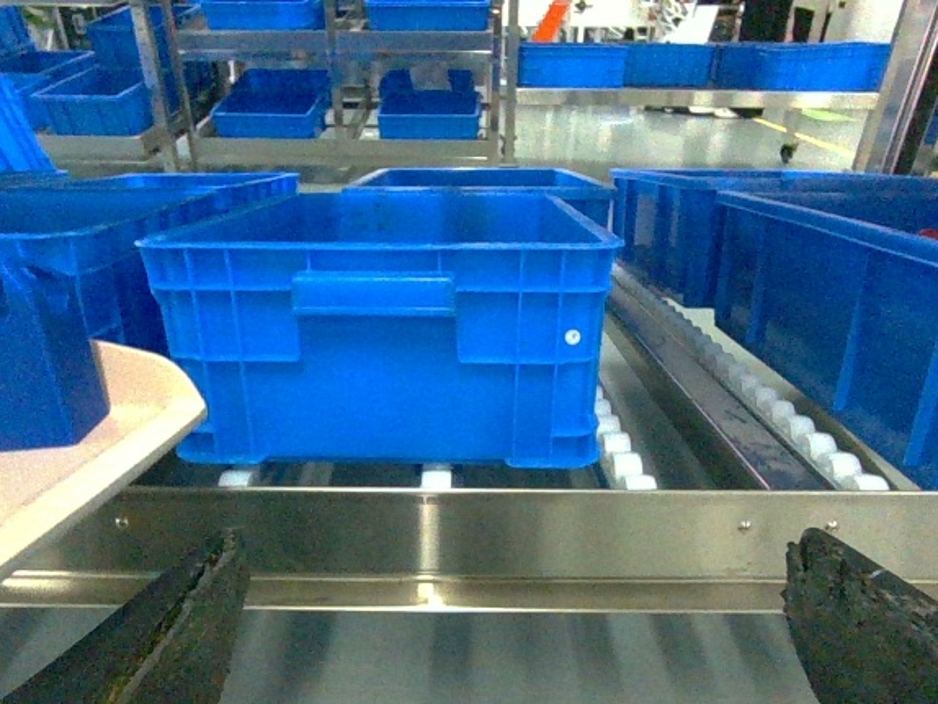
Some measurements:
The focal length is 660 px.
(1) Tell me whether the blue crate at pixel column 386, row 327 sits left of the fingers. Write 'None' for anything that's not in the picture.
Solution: Yes
